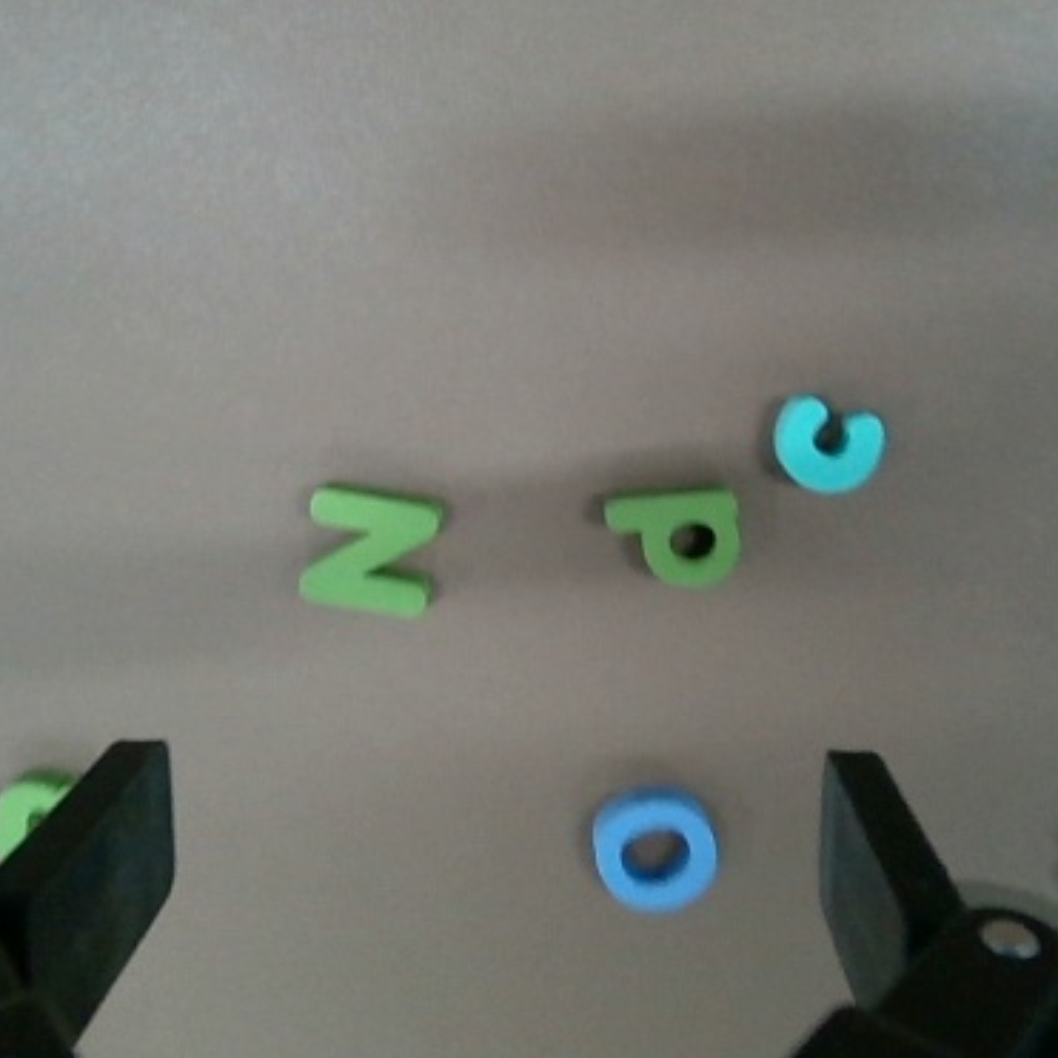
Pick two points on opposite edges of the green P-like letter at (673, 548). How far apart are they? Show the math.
Actual span ≈ 2.4 cm
Edges: (670, 490), (676, 584)
Apparent span = √((676 − 670)² + (584 − 490)²) = 94 px
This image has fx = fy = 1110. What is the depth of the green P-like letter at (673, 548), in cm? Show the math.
Distance from the camera = focal length × actual span ÷ apparent span = 1110 × 2.4 ÷ 94 = 28.3 cm
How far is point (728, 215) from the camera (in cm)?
26.4
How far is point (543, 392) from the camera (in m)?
0.272
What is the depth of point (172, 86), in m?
0.255
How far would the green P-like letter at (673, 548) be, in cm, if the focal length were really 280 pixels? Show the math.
Distance from the camera = focal length × actual span ÷ apparent span = 280 × 2.4 ÷ 94 = 7.1 cm
